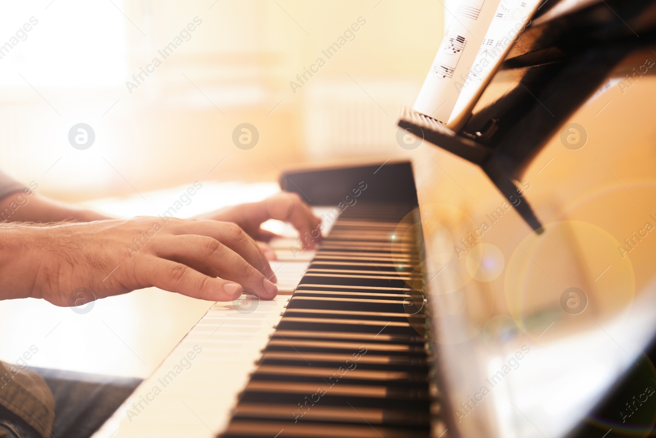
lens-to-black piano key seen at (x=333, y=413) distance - 284 mm
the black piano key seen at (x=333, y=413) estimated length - 93 mm
